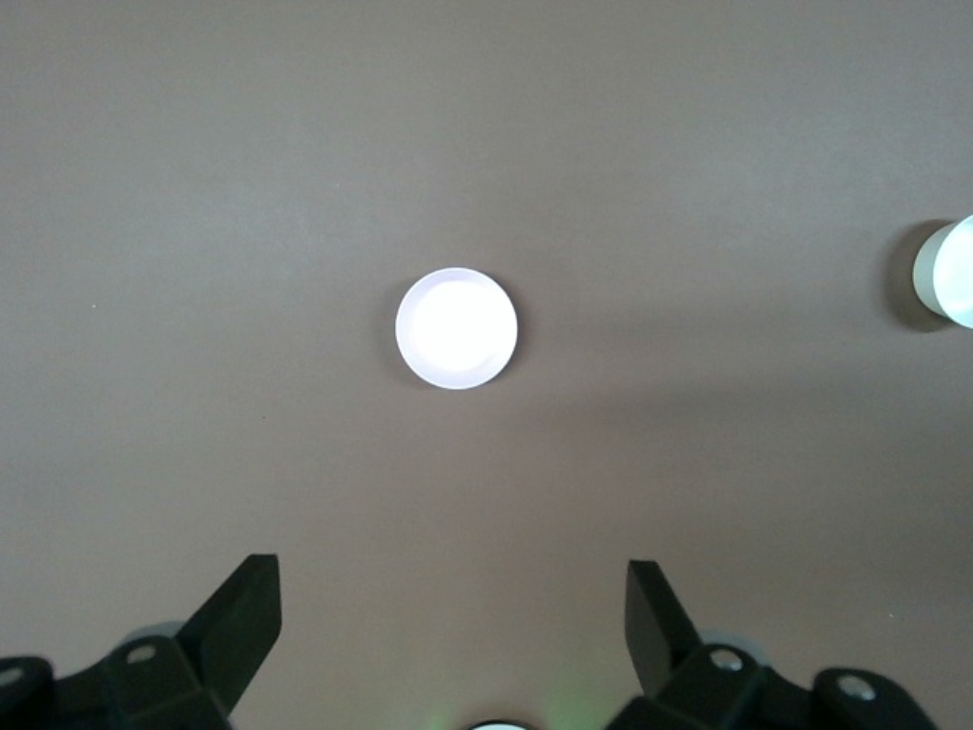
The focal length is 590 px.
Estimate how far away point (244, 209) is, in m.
0.596
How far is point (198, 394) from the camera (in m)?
0.625
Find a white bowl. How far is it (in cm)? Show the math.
Pixel: (458, 318)
Opposite edges: (396, 328), (516, 328)
Size in pixels = 516 - 396 = 120 px
True size: about 12.3 cm
Distance from the camera = focal length * true size / size in pixels = 590 * 12.3 / 120 = 60.5 cm
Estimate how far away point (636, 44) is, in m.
0.579
